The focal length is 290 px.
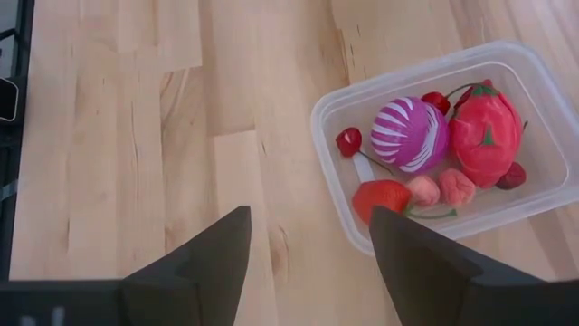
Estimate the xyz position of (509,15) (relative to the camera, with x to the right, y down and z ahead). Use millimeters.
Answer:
(211, -141, 275)

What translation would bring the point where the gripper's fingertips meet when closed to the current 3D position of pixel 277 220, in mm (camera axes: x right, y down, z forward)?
(-19, 29, 141)

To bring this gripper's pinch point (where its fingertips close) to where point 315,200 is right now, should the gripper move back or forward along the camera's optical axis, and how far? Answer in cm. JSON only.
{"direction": "forward", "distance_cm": 14.2}

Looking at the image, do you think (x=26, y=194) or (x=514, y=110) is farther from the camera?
(x=26, y=194)

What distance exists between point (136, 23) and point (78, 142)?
0.141 metres

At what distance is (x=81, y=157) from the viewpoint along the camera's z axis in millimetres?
284

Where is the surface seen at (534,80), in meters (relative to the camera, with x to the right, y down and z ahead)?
(0.219, -0.076, 0.258)

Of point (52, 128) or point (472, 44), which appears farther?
point (52, 128)

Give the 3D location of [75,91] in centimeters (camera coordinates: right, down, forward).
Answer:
(-22.2, -7.8, 30.4)

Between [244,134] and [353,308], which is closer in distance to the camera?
[353,308]

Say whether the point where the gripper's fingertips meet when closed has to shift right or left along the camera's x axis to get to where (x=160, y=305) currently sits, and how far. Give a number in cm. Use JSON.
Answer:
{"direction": "left", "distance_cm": 2.9}

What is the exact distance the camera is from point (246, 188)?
260 mm

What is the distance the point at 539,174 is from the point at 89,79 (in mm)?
433

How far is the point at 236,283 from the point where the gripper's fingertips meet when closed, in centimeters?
3.9

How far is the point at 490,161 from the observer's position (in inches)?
7.99

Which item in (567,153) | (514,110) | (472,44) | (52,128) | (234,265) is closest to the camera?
(234,265)

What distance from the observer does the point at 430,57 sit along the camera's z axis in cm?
27.2

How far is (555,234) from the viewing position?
0.743ft

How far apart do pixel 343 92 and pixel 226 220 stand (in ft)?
0.698

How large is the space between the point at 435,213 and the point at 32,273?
35.6cm

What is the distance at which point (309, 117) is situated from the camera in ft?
0.886

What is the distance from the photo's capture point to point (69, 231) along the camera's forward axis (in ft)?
0.877

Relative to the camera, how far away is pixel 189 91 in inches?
11.40

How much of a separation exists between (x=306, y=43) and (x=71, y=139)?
25.3cm

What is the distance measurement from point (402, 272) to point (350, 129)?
0.562ft

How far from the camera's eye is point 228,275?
7.6 cm

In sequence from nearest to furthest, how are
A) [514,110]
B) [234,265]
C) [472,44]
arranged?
[234,265]
[514,110]
[472,44]
